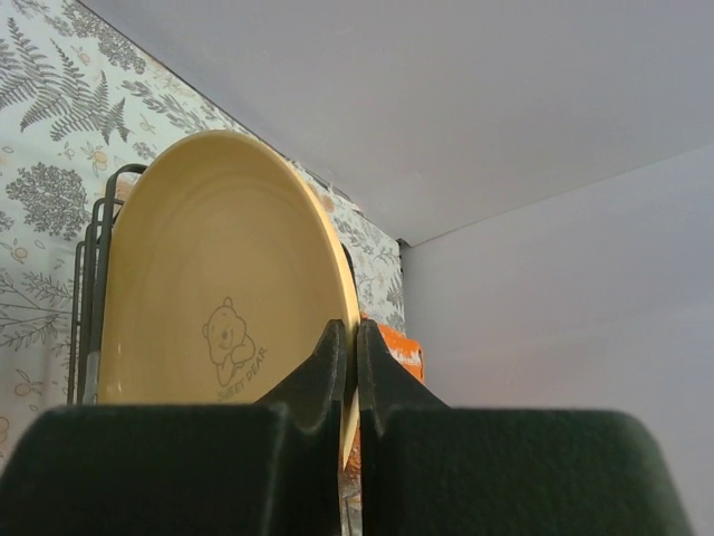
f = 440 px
If I'm looking through this camera, how far away is point <331, 515>?
A. 3 in
B. 2 in
-> A
Depth of point <310, 316> from the viewer?
A. 7 in
B. 12 in
C. 4 in
D. 23 in
-> A
Assess if point <36, 254> is at a larger distance from the camera than point <182, 165>.
A. No
B. Yes
-> B
camera to point <173, 104> distance pls
A. 19 in
B. 9 in
C. 13 in
D. 6 in
-> A
How far into the scene is point <639, 219>, counting from the camera?
A. 26 in
B. 14 in
-> A
Distance, point <182, 165> to point <173, 104>?
A. 25 in
B. 13 in
-> B
Point <589, 380> — depth?
A. 25 in
B. 15 in
C. 9 in
-> A
